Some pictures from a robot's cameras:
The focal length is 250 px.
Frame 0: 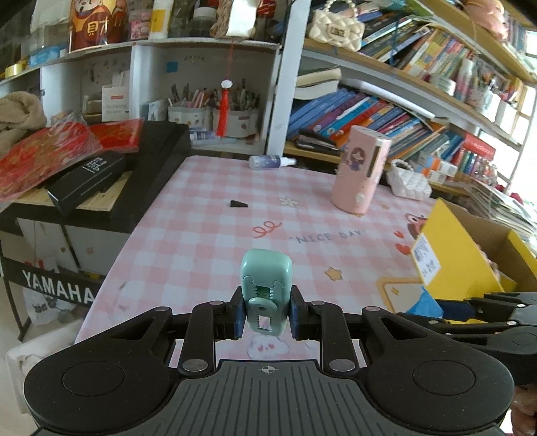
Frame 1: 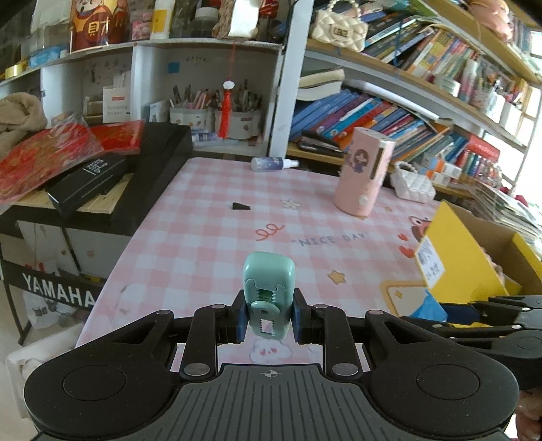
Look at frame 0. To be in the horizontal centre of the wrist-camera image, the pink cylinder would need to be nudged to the left.
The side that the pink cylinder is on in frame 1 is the right.
